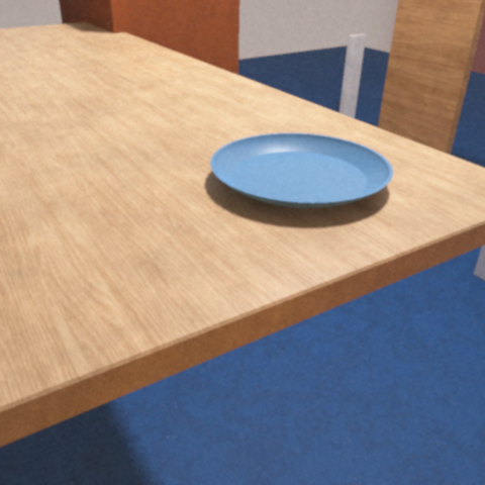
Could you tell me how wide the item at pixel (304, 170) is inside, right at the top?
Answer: 7.1 inches
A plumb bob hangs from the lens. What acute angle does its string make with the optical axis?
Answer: 59°
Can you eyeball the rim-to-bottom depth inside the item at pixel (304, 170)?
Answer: 0.6 inches
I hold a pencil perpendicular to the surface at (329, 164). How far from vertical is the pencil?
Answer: 0°
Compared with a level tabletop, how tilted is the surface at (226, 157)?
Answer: 37°
